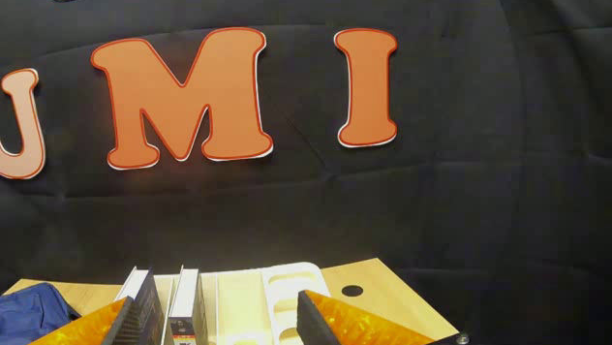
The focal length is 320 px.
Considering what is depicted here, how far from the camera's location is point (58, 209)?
0.577 metres

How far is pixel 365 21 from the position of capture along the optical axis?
66.0 centimetres

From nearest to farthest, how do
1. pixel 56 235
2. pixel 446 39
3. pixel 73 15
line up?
pixel 73 15 → pixel 56 235 → pixel 446 39

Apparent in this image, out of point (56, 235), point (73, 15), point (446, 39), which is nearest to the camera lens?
point (73, 15)

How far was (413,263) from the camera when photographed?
950 mm

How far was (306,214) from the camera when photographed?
0.771 metres

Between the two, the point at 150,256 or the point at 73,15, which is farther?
the point at 150,256

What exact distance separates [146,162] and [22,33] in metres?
0.469

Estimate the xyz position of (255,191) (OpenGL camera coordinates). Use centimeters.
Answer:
(-11.5, -4.9, -70.7)

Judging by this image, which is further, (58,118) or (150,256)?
(150,256)

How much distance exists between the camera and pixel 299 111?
26.58 inches

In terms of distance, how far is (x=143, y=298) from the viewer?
383mm

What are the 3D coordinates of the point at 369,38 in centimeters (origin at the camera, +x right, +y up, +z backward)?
(17.2, 34.5, -66.7)

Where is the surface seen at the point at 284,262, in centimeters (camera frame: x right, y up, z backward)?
(-4.7, -27.0, -80.8)

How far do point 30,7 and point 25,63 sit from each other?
16.1 centimetres

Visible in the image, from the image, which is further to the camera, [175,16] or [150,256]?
[150,256]

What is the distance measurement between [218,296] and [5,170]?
62.4cm

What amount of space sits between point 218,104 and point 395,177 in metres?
0.496

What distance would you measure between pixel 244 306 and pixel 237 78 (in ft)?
1.715

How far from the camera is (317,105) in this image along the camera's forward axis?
2.239ft

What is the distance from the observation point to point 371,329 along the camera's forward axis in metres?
0.113

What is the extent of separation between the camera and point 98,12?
18.34 inches

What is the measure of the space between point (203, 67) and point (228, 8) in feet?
0.523
